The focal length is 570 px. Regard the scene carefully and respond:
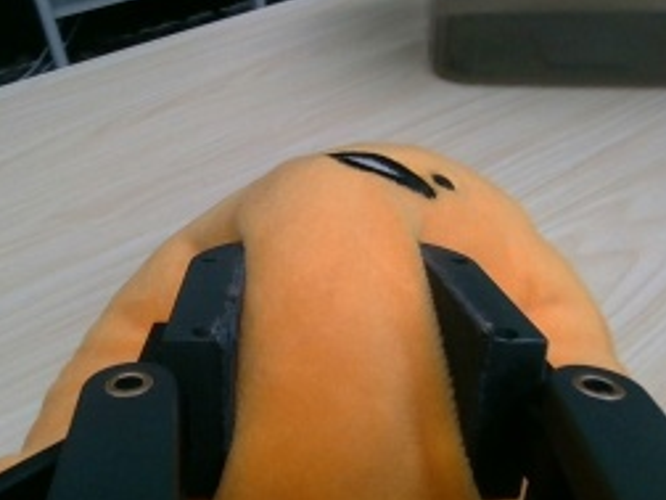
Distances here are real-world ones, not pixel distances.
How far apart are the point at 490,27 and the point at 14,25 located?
6.011 ft

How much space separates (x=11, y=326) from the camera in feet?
0.72

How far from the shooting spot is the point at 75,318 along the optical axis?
0.22m

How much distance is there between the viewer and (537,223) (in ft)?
0.87

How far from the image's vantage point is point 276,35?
44.1cm

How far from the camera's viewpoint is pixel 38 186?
0.958 ft

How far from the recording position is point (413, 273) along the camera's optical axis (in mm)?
97

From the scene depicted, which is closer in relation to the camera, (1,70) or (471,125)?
(471,125)

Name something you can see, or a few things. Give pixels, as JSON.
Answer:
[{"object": "printed face markings", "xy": [387, 170]}]

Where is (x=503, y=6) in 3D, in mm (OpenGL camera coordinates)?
(95, 137, -332)

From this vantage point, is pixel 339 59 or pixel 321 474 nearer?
pixel 321 474

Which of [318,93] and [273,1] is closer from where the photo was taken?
[318,93]

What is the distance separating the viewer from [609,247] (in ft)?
0.83

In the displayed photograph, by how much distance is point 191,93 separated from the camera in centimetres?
37.0

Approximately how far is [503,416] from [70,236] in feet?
0.77

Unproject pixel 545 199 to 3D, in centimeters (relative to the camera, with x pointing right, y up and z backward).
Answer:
(9.9, 2.4, -28.0)

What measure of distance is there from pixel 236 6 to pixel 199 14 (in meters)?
0.15

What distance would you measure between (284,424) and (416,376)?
2.0 centimetres
